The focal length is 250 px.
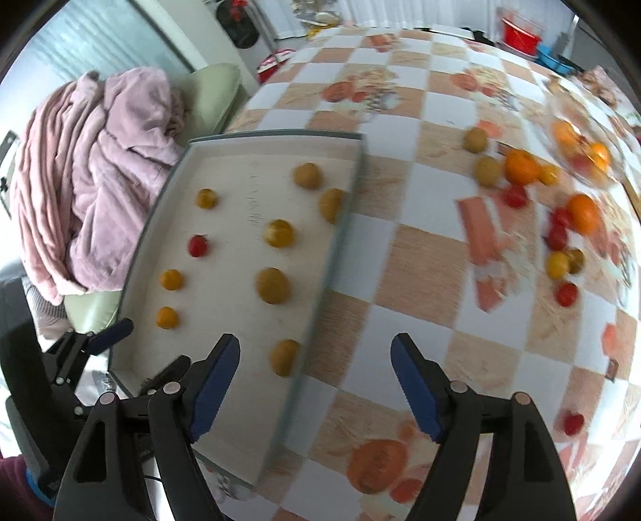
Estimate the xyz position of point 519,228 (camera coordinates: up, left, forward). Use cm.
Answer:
(3.7, -16.9, 14.8)

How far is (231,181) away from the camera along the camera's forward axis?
0.24 meters

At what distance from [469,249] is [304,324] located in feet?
0.45

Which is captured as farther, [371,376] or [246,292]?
[246,292]

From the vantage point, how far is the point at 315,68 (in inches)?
11.00

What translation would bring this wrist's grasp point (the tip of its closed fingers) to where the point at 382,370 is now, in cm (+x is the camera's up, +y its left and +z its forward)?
(-3.1, -4.6, 2.7)

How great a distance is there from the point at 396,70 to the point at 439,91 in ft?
0.25

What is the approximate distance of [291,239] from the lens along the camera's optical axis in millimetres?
189

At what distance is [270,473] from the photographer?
15.4cm

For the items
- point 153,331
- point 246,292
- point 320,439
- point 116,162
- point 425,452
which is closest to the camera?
point 425,452

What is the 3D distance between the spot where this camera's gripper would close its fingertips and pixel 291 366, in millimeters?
40

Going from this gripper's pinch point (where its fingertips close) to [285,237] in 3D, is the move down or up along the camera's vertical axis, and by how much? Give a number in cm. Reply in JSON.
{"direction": "up", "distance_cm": 6.4}

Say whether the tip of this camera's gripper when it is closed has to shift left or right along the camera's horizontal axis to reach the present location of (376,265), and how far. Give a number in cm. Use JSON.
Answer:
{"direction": "right", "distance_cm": 4.5}

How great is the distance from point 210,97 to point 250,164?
55.6 centimetres

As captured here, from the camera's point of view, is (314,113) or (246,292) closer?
(246,292)

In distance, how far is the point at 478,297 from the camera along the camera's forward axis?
5.83 inches

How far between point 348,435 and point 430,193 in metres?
0.20

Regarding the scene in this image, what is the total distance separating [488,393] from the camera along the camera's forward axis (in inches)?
4.95

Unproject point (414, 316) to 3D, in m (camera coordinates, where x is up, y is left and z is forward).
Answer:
(-0.030, -0.069, 0.160)

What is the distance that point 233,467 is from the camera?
0.463ft

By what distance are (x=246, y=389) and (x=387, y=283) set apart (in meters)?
0.14

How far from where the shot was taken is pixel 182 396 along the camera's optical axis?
0.07m

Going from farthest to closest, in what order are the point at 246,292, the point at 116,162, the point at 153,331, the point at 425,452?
1. the point at 116,162
2. the point at 153,331
3. the point at 246,292
4. the point at 425,452

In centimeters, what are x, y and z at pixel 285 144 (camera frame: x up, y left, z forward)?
(12.4, 2.8, 21.3)

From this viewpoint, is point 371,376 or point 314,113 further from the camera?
point 314,113

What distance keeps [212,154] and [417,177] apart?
0.23 m

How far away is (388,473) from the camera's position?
12.9cm
